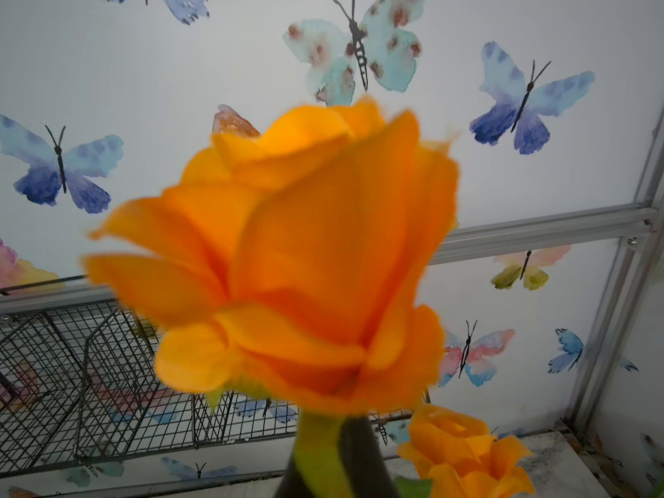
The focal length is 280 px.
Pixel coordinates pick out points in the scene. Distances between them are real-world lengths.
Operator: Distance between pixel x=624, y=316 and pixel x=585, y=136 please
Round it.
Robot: 28cm.
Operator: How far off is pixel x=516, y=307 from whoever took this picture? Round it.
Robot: 45cm.
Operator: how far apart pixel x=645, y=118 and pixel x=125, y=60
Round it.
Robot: 60cm.
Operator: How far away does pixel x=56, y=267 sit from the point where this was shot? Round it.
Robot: 35cm.
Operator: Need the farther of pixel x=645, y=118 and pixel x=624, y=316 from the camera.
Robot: Pixel x=624, y=316.
